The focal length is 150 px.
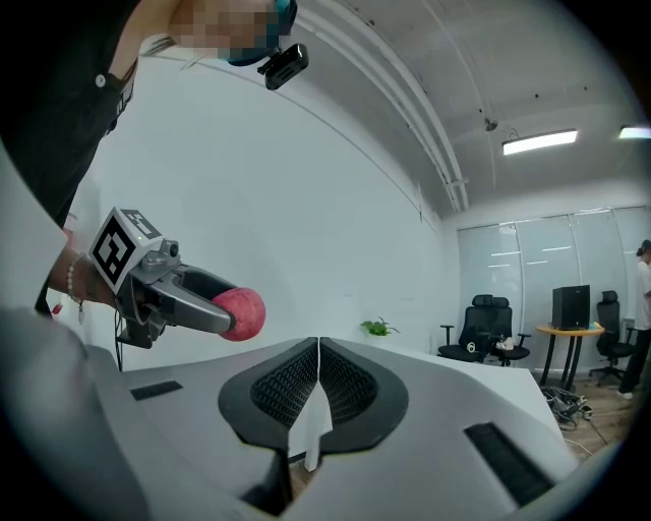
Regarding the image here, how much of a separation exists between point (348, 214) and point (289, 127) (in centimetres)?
60.3

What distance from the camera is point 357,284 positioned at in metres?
0.89

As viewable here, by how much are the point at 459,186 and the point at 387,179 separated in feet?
5.23

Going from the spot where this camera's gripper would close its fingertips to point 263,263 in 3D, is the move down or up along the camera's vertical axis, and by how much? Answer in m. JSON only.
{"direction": "up", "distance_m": 0.042}

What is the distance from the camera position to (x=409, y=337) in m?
1.33

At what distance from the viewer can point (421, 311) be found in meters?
1.54

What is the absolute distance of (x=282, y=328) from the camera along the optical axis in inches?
23.64

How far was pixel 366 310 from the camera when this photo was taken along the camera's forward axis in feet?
3.03

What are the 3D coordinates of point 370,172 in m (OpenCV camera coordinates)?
(0.356, -0.693, 1.088)

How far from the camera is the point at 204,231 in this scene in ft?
1.51

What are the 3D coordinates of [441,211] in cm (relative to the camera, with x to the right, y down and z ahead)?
(231.2, -97.9, 254.6)

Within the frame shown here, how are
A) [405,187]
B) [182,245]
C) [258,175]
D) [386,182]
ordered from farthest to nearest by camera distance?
[405,187]
[386,182]
[258,175]
[182,245]

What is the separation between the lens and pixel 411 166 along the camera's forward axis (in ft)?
5.80

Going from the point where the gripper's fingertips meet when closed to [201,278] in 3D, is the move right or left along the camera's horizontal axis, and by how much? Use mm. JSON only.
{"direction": "left", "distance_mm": 180}

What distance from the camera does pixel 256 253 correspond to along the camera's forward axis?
22.43 inches

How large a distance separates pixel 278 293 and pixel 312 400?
0.60 m

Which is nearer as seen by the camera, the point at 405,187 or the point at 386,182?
the point at 386,182

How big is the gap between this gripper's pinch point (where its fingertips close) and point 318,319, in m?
0.64

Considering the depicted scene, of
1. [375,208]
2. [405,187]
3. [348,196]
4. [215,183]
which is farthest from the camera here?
[405,187]

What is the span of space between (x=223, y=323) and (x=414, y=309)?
5.536ft

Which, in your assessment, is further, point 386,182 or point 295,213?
point 386,182

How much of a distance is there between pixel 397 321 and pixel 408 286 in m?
0.36

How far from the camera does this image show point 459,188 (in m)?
1.82

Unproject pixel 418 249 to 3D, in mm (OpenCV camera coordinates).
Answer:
(1046, -119, 1570)

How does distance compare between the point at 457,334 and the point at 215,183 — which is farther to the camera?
the point at 457,334

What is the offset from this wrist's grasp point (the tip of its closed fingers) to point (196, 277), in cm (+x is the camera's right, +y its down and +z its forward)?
(-18.5, -2.8, 8.3)

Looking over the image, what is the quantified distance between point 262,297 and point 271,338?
0.17m
